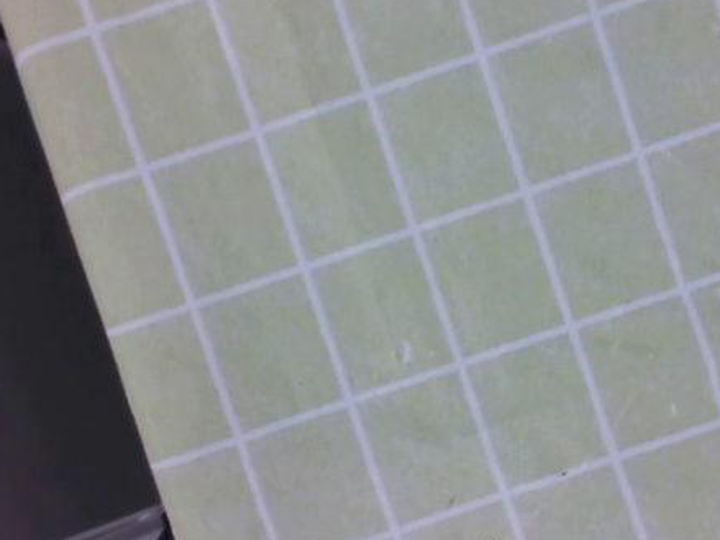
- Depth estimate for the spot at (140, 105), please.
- 33.8 cm
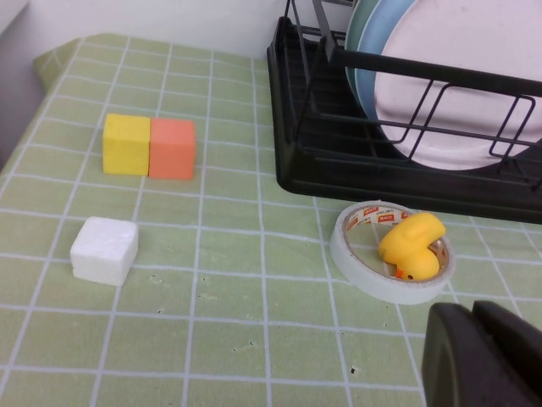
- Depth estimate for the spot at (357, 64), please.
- 39.1 cm
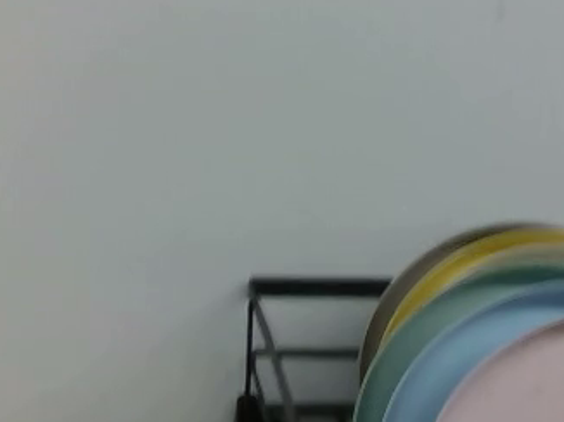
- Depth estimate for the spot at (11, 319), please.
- 67.0 cm
